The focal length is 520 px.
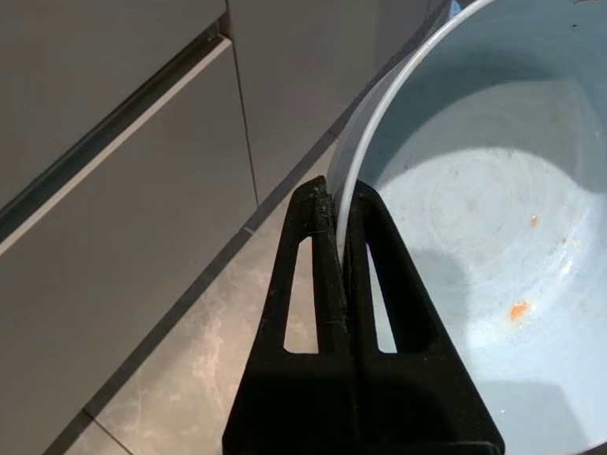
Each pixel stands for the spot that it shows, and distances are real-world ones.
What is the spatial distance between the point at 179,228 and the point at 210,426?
0.296 metres

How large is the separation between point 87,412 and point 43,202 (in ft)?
1.412

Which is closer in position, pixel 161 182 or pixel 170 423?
pixel 161 182

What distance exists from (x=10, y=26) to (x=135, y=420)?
560 mm

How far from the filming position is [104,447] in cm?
67.1

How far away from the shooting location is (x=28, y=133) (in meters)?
0.322

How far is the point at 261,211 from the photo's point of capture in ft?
2.764

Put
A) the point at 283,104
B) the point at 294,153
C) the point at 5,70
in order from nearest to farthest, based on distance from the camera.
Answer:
the point at 5,70 < the point at 283,104 < the point at 294,153

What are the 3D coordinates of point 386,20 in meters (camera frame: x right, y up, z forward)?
(0.120, 0.302, 0.753)

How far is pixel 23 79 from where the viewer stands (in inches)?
11.68

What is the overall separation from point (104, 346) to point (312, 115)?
400 millimetres

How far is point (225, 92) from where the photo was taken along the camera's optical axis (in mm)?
495

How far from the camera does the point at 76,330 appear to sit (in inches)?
19.37

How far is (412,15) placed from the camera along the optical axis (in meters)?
0.831

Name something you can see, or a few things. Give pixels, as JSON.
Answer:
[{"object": "dish", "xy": [574, 223]}]

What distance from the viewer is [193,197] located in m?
0.554

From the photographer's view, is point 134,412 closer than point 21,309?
No

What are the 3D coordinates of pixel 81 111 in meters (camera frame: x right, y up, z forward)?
(-0.154, 0.080, 0.350)
